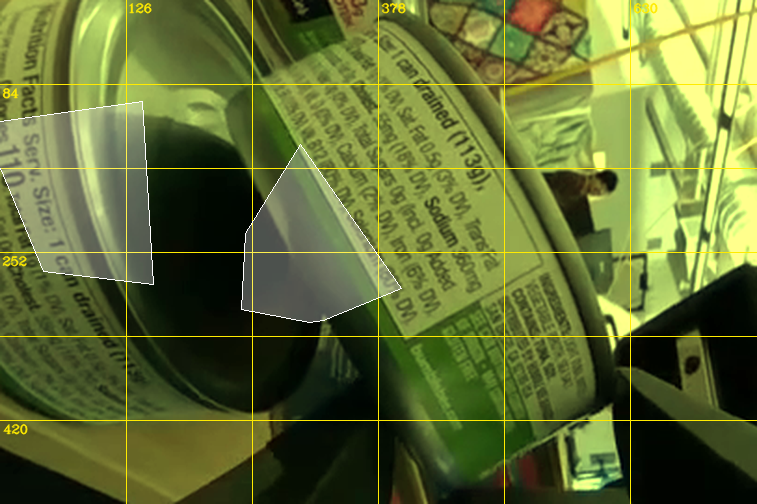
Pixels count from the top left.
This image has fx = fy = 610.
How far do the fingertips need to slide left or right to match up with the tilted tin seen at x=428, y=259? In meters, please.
left by 0.012 m
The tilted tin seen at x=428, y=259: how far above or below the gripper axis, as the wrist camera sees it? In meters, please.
up by 0.031 m
